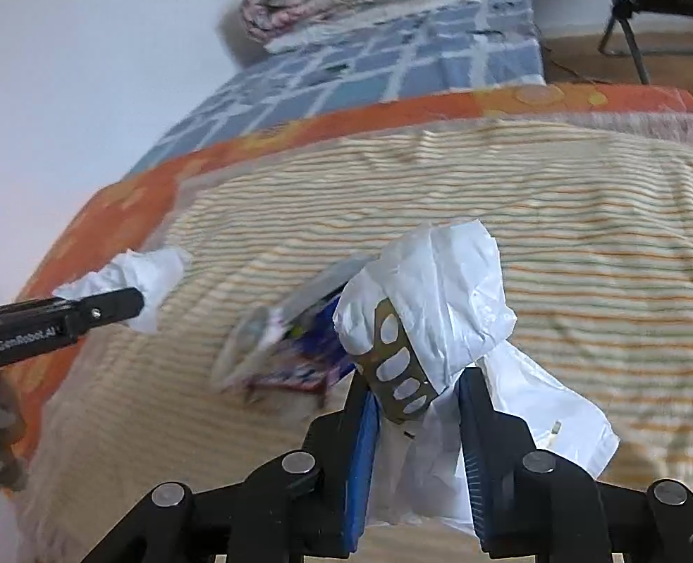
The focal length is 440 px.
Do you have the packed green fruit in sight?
Nope
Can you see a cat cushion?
Nope
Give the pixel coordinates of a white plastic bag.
(449,287)
